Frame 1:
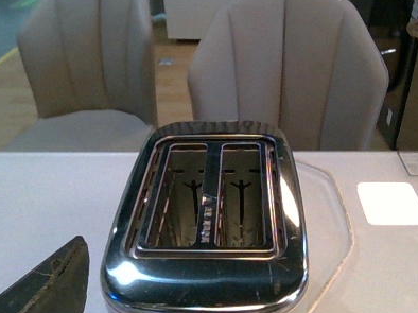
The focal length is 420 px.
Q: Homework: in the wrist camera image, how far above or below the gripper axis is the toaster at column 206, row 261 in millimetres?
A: 141mm down
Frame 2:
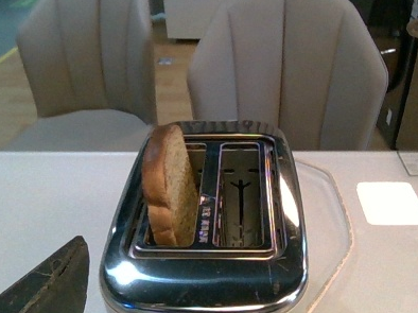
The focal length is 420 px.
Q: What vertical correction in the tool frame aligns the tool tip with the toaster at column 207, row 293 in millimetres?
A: 143mm down
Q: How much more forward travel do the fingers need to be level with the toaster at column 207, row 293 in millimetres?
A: about 119mm
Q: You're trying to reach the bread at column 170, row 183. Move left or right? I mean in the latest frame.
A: left
